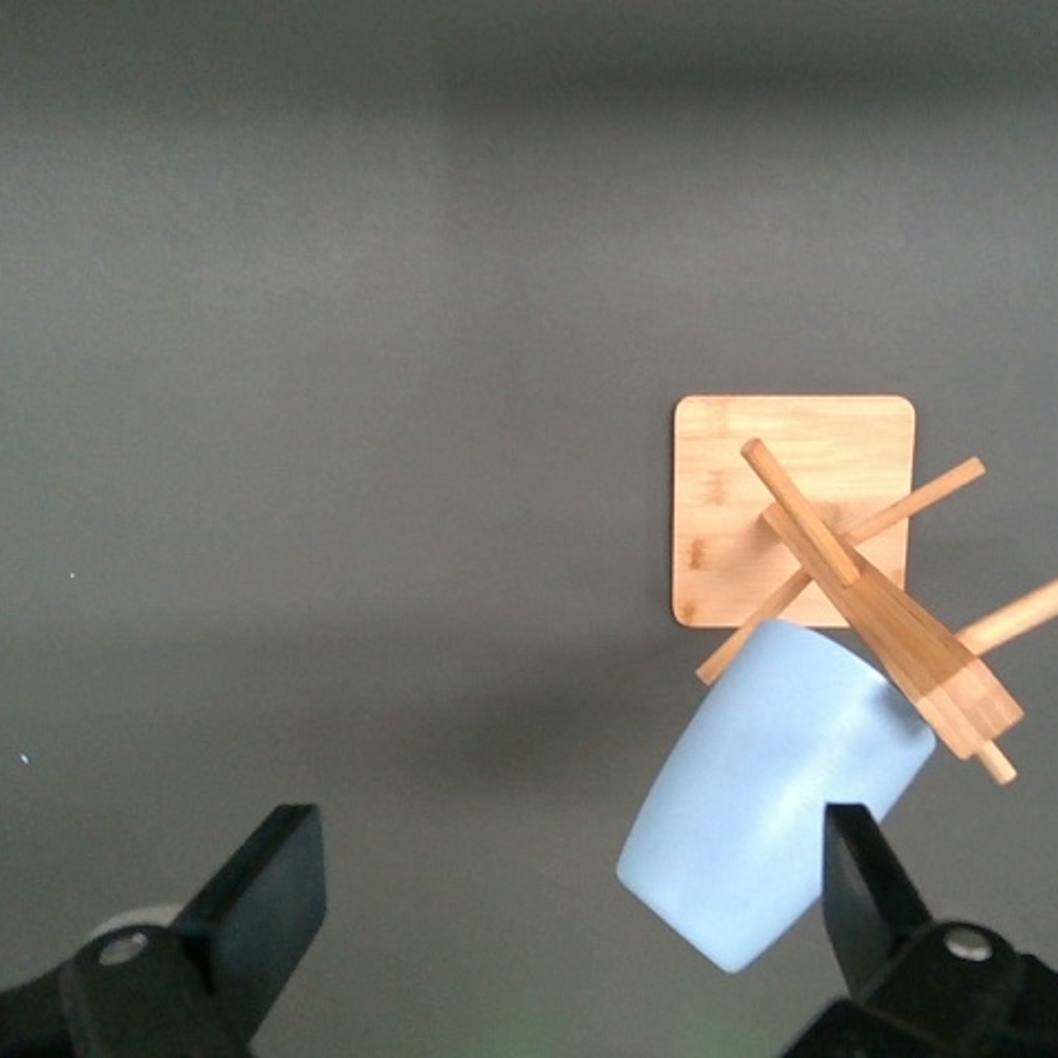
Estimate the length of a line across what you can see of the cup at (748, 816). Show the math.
True span ≈ 10.7 cm
Endpoints: (668, 922), (865, 665)
Apparent span = √((865 − 668)² + (922 − 665)²) = 324 px
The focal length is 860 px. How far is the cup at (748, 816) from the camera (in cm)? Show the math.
Distance = focal length × true span ÷ apparent span = 860 × 10.7 ÷ 324 = 28.4 cm
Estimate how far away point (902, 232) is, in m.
0.555
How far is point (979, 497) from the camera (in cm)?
58.7
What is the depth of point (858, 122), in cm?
54.3
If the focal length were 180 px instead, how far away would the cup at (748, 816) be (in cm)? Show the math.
Distance = focal length × true span ÷ apparent span = 180 × 10.7 ÷ 324 = 5.9 cm
